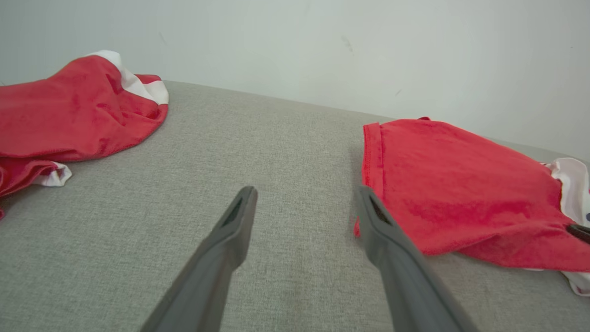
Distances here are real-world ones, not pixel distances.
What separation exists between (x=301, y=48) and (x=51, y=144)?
489 mm

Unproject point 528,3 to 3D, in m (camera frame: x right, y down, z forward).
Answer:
(0.508, -0.354, 0.490)

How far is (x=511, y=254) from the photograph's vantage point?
189mm

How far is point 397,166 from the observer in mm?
230

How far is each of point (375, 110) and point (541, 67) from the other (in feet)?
1.373

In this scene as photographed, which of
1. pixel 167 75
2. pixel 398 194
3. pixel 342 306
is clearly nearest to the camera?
pixel 342 306

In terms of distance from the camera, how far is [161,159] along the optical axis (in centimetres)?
23.7

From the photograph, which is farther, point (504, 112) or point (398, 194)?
point (504, 112)

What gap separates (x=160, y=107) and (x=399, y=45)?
517 mm

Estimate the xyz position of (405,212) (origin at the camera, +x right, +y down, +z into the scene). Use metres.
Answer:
(0.088, 0.037, 0.199)

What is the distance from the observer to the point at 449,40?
0.542 m

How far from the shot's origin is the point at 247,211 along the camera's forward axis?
9.1cm

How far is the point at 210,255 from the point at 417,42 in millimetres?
642

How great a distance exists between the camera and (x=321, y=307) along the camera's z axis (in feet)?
0.526

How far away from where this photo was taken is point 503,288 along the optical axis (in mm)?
188

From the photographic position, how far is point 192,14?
524mm

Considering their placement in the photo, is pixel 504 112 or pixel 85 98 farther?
pixel 504 112

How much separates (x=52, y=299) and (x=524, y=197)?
14.27 inches

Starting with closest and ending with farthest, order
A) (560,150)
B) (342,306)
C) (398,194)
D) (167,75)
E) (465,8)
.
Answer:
1. (342,306)
2. (398,194)
3. (465,8)
4. (167,75)
5. (560,150)

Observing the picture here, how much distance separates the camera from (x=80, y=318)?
139mm

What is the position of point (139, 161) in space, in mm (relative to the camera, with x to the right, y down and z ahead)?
(-145, -4, 230)

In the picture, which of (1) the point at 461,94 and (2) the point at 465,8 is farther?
(1) the point at 461,94

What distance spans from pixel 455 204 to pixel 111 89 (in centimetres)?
33.6
